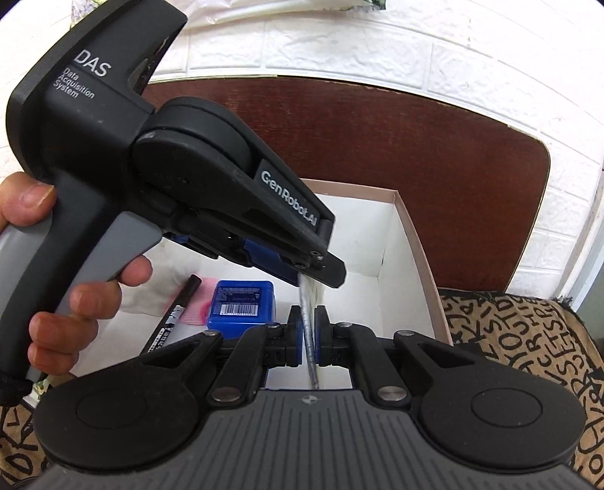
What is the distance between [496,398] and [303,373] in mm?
205

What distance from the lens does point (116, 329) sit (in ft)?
0.788

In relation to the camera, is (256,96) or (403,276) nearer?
(403,276)

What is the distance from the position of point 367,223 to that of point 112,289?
0.268 metres

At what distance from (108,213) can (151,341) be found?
192mm

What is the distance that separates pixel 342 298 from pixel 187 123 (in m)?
0.269

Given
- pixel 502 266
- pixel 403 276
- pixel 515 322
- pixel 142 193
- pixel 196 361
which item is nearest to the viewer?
pixel 196 361

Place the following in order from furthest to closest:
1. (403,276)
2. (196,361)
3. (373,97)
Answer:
1. (373,97)
2. (403,276)
3. (196,361)

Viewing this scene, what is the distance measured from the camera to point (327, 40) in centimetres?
26.3

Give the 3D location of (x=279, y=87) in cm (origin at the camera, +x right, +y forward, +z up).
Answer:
(-3.3, 26.6, 16.9)

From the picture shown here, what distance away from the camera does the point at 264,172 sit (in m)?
0.087

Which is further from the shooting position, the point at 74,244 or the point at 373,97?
the point at 373,97

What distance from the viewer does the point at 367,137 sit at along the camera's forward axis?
0.284 meters

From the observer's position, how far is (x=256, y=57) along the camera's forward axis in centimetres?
27.6

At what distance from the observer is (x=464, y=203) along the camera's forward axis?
0.305 meters

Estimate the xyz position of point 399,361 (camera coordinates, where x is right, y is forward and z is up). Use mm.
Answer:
(28, 81, -36)

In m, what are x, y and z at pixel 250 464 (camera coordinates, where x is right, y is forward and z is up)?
(-0.010, 0.037, -0.037)

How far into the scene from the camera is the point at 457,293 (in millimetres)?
342

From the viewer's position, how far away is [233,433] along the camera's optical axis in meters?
0.044

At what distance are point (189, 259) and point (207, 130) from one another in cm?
25.5

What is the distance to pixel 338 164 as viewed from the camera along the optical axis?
0.987 feet

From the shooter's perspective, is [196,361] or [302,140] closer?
[196,361]

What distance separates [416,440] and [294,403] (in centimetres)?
2.7
